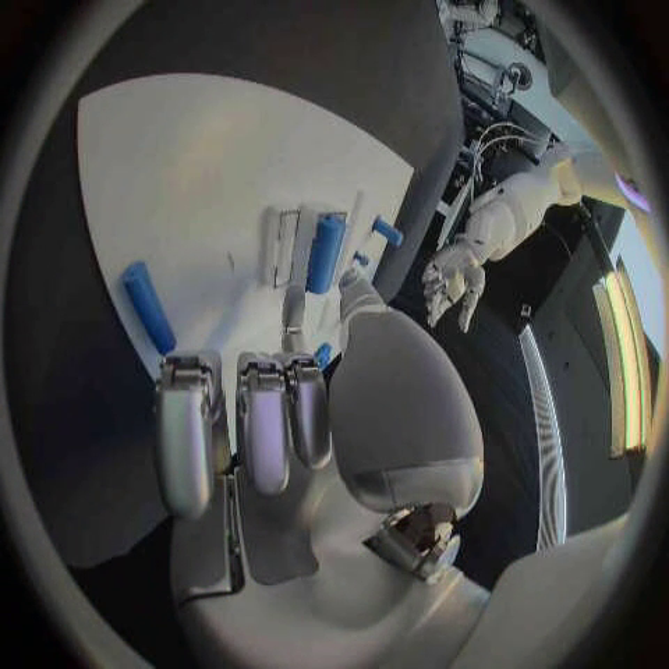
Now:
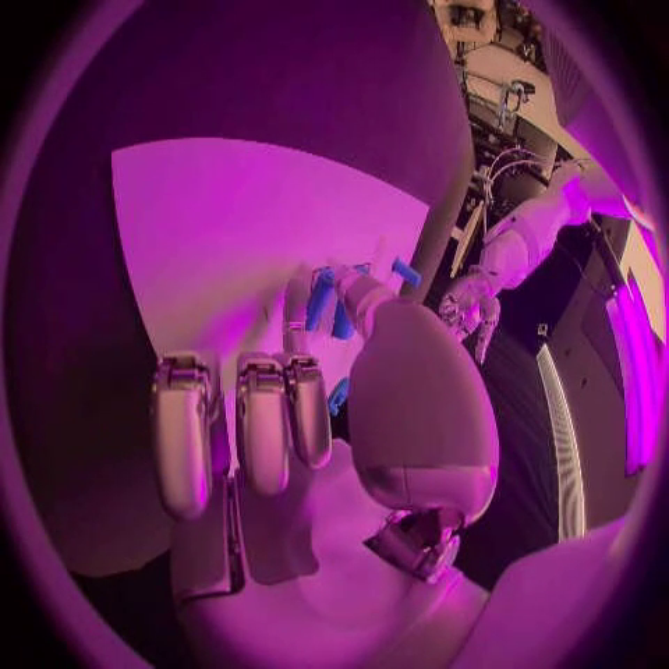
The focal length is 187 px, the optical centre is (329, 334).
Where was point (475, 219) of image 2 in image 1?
[463, 196]
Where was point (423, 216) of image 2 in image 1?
[408, 178]
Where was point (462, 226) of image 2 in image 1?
[448, 201]
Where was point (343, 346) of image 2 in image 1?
[320, 304]
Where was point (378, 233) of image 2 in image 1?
[358, 186]
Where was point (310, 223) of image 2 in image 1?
[280, 164]
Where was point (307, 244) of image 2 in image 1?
[277, 187]
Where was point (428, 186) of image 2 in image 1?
[414, 146]
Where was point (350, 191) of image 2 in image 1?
[326, 135]
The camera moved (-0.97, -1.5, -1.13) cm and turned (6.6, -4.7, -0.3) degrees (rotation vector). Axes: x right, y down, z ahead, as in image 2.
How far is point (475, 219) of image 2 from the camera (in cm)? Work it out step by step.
Same point in image 1: (463, 196)
Lens distortion: too large to triangulate
Depth by eye ≈ 113.8 cm
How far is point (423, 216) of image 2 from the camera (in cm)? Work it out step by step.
Same point in image 1: (408, 178)
Lens distortion: too large to triangulate
Depth by eye ≈ 29.2 cm
